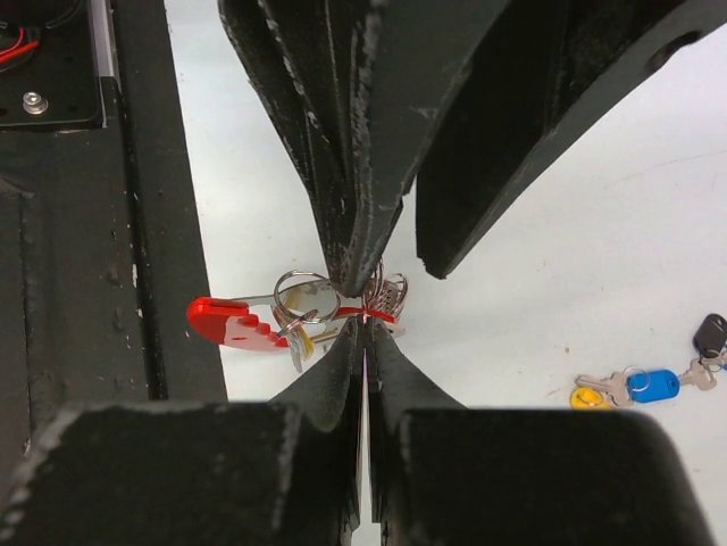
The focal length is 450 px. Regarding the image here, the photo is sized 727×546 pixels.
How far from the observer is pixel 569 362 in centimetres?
33.5

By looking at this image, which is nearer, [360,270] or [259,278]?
[360,270]

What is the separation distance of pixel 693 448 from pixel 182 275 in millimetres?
400

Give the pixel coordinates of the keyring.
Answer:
(384, 299)

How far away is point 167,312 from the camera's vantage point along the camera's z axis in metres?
0.283

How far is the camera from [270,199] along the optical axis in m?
0.316

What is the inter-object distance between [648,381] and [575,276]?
9.6 cm

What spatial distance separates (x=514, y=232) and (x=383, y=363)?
0.287 meters

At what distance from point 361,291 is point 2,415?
23.8cm

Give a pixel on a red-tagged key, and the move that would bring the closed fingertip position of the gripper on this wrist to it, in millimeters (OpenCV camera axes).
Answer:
(227, 323), offset (-57, 3, 33)

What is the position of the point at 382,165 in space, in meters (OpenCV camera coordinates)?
(0.002, -0.020, 0.079)

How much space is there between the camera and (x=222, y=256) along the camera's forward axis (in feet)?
0.970

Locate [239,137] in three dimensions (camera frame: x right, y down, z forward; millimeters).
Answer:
(-95, -102, 325)

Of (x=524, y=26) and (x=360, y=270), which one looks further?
(x=360, y=270)

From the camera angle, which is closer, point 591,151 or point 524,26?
point 524,26

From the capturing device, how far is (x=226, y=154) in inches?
12.54

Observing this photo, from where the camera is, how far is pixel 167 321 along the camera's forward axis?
28.1 centimetres

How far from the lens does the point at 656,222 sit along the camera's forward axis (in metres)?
0.401

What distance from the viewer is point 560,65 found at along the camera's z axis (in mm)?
78
